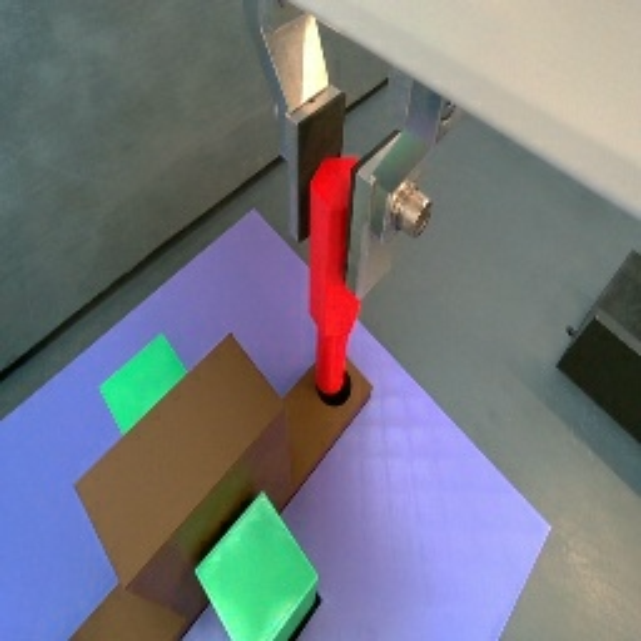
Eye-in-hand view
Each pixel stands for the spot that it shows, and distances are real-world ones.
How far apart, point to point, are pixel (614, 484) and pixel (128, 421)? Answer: 29.4 centimetres
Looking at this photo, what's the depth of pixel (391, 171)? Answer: 11.6 centimetres
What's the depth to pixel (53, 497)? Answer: 19.2 centimetres
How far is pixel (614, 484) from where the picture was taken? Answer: 25.5 centimetres
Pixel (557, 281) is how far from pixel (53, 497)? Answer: 37.2 centimetres
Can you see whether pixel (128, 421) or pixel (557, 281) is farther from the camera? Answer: Pixel (557, 281)
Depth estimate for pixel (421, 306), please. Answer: 31.4 centimetres
